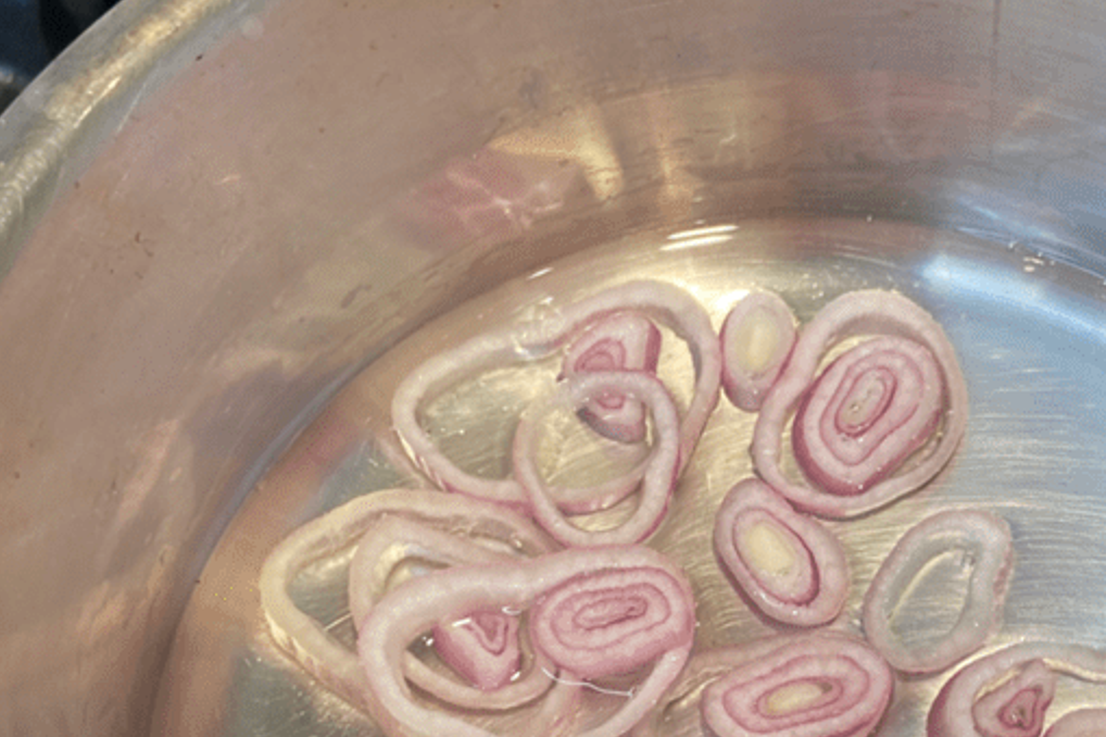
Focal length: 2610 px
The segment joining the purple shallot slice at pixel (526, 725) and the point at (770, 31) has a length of 8.9cm.
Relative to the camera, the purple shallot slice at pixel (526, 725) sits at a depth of 30.5cm.
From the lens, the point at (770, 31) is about 31.7cm away.
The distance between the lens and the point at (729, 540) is 31.4cm.
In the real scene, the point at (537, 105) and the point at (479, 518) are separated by 5.1cm, point to point.
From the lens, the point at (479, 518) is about 31.8cm away.
